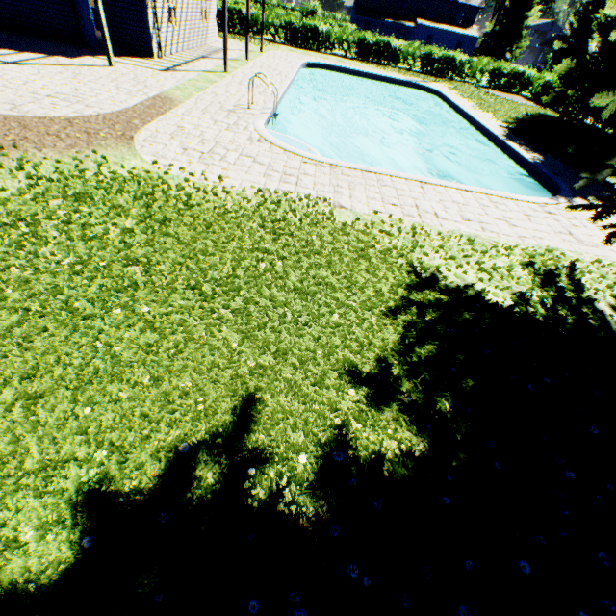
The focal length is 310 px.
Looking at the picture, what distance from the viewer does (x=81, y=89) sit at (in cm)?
920

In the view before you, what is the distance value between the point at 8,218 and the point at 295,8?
80.4m

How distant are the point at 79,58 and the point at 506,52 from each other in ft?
195

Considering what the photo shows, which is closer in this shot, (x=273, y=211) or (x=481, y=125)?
(x=273, y=211)

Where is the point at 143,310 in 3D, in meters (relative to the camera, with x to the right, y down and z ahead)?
(-1.90, 0.03, 3.57)

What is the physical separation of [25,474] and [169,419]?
104cm

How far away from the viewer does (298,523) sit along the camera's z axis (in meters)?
2.37

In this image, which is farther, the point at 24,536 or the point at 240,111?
the point at 240,111

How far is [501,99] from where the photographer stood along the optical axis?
2311 cm

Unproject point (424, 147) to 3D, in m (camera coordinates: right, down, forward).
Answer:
(7.93, -10.87, 20.89)

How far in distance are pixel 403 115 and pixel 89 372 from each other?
28064 millimetres

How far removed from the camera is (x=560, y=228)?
7.45m

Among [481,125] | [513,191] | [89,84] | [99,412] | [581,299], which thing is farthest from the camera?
[481,125]

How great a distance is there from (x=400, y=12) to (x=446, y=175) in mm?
55864

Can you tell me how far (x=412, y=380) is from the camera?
348cm

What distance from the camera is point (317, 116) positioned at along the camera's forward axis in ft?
75.0

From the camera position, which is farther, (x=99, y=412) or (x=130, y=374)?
(x=130, y=374)

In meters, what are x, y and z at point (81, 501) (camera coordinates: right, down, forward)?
(-1.65, 1.41, 2.24)

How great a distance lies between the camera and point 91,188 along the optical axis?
5.26 m

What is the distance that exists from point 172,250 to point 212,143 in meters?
4.72

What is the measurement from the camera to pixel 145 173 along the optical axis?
6074 millimetres

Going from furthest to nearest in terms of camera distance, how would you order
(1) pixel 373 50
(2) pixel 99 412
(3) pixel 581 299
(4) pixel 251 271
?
(1) pixel 373 50 → (3) pixel 581 299 → (4) pixel 251 271 → (2) pixel 99 412

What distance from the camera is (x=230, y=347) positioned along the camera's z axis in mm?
3412
